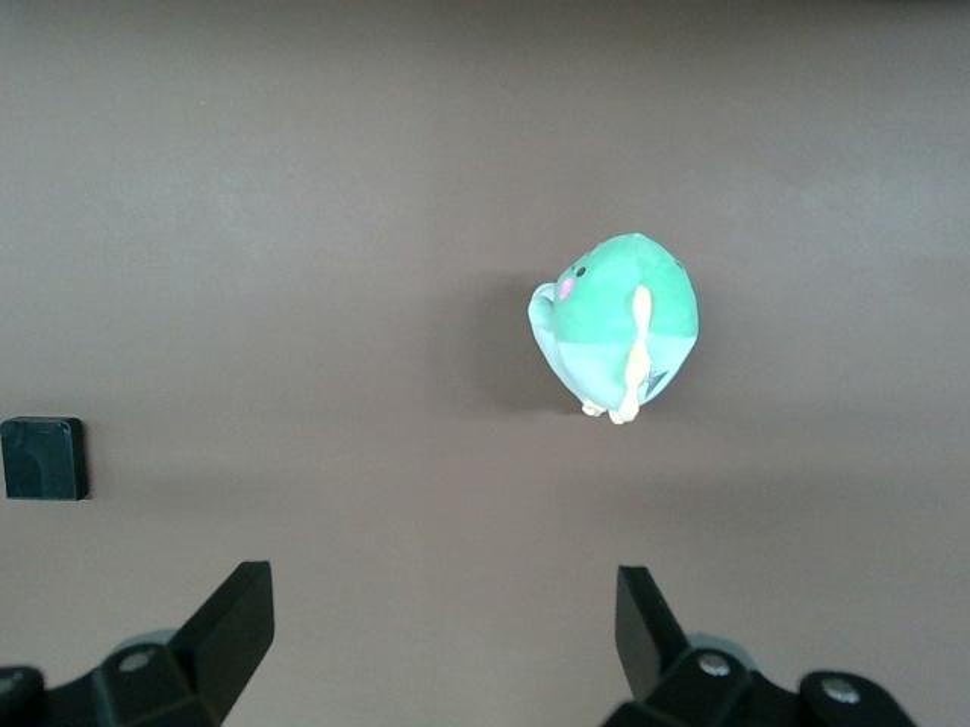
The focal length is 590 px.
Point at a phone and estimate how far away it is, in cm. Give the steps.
Location: (43, 459)
Opposite edges: (44, 417), (44, 500)
Size in the image = 500 - 417 = 83 px
Physical size ≈ 8.7 cm
Distance = focal length · physical size / size in the image = 590 · 8.7 / 83 = 61.8 cm
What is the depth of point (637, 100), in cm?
54.3
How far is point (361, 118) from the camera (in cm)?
55.1
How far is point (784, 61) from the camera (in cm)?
53.6
